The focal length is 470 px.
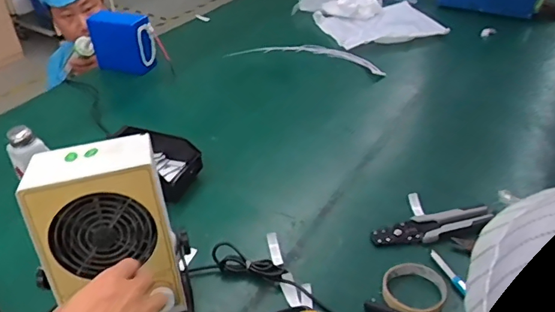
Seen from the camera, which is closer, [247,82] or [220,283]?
[220,283]

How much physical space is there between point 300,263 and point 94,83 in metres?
0.76

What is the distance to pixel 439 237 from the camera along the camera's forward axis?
72.7 centimetres

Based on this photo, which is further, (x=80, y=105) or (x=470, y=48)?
(x=470, y=48)

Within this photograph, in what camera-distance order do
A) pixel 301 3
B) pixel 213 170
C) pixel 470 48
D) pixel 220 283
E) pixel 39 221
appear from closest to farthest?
pixel 39 221 → pixel 220 283 → pixel 213 170 → pixel 470 48 → pixel 301 3

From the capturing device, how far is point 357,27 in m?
1.37

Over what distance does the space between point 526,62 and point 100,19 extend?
105.5 centimetres

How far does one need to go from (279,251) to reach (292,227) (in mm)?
58

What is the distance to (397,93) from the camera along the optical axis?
1115mm

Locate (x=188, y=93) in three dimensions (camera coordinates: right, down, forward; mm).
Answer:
(-211, -147, 1120)

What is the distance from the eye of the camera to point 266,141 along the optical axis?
101.0 cm

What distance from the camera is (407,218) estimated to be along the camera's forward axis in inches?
30.26

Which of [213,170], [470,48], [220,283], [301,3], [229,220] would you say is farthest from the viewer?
[301,3]

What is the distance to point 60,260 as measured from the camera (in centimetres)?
52.3

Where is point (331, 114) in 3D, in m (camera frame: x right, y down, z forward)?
(0.118, -0.092, 1.041)

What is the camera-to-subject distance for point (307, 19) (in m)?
1.45

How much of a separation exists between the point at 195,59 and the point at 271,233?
67.6cm

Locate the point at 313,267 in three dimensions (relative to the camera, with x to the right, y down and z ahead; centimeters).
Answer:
(5.2, 16.2, 68.8)

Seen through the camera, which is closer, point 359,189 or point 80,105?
point 359,189

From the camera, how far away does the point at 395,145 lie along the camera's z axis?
978 millimetres

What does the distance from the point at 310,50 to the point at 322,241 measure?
701 millimetres

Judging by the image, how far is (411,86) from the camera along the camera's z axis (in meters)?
1.14

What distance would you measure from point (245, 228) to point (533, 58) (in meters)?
0.89
